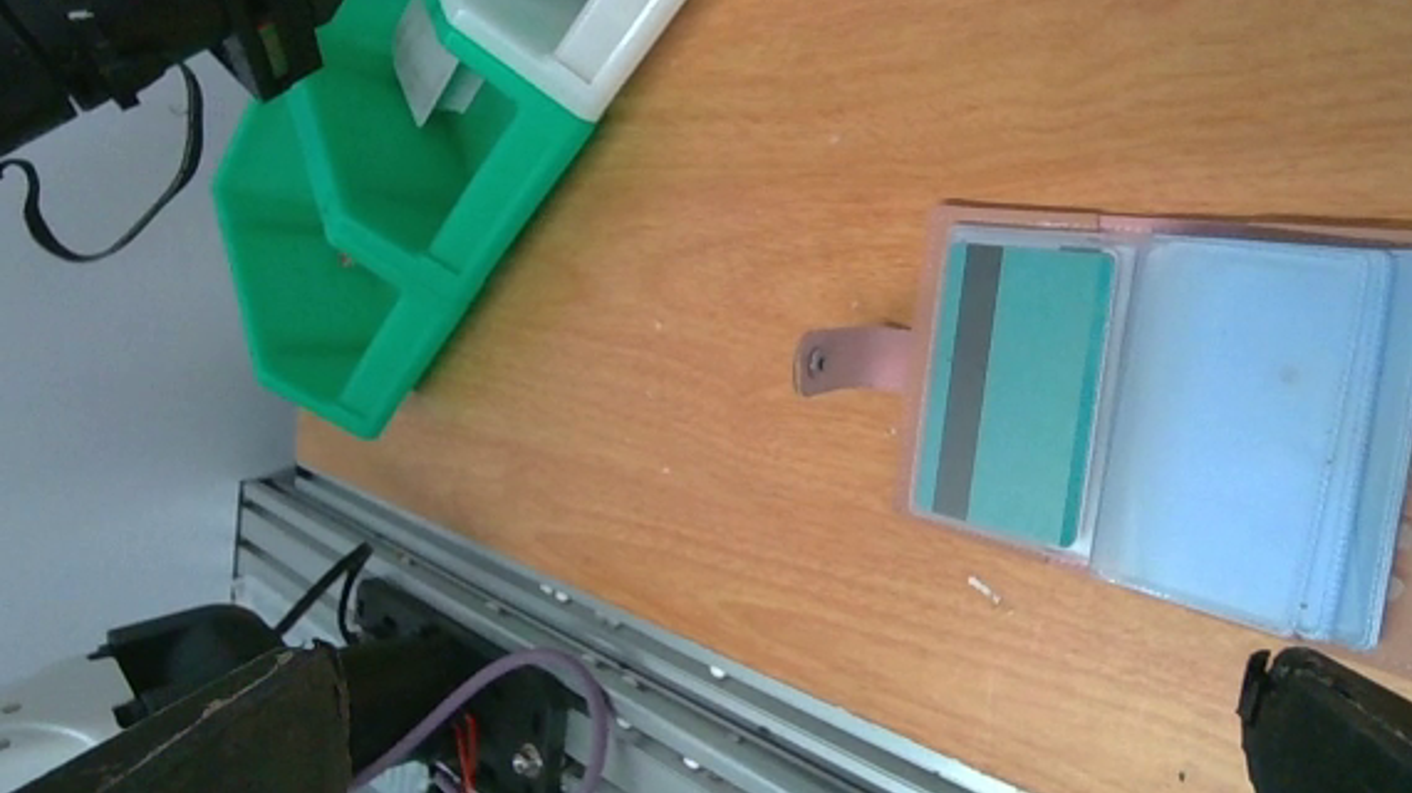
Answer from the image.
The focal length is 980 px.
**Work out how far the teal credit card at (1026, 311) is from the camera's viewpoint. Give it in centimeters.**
Approximately 29 cm.

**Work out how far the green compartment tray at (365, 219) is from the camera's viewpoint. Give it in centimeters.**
Approximately 44 cm.

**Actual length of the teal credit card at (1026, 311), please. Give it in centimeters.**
It comes to about 9 cm.

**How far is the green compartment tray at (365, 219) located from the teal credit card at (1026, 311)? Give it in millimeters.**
Around 310 mm.

